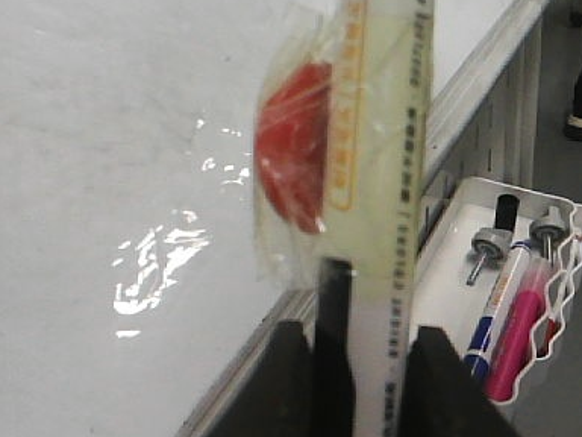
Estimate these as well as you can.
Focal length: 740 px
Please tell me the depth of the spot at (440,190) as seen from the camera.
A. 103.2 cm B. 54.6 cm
B

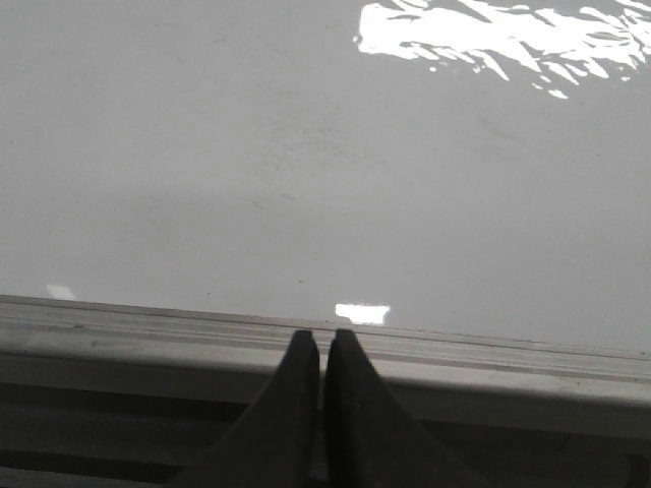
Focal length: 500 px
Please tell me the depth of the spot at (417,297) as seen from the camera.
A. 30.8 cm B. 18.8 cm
B

